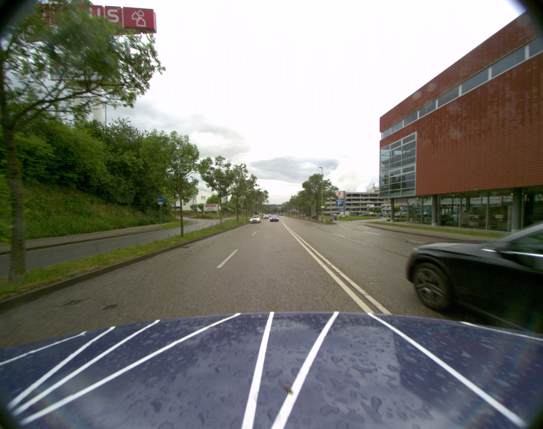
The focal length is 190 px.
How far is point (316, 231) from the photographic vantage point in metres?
18.2

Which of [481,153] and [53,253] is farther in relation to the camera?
[481,153]

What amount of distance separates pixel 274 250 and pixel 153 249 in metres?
5.69

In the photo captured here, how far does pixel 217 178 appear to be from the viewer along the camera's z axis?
19.8 metres

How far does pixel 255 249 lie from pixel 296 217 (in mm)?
64488

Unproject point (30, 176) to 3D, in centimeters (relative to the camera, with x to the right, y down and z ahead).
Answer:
(-1541, -256, 1212)

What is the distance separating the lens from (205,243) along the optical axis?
39.1ft

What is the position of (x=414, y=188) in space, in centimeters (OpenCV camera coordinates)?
(1895, -381, 2541)

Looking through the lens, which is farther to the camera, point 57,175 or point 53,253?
point 57,175

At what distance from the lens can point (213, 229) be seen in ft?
60.9

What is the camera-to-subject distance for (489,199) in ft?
62.9

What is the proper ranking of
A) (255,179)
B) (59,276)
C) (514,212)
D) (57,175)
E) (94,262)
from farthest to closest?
(255,179) → (514,212) → (57,175) → (94,262) → (59,276)

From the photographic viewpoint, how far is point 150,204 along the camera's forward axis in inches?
928

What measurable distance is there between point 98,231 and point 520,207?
34.8 m

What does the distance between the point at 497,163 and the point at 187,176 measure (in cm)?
2582

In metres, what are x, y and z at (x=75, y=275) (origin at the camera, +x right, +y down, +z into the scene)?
(-5.41, 1.61, 5.22)

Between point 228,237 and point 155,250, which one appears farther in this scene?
point 228,237

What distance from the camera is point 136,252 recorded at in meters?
8.10

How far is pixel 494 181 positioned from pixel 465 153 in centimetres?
407

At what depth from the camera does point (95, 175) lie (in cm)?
1569

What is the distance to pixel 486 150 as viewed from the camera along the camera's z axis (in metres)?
17.6

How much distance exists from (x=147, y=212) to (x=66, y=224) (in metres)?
10.6

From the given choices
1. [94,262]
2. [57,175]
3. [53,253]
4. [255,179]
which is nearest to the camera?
[94,262]
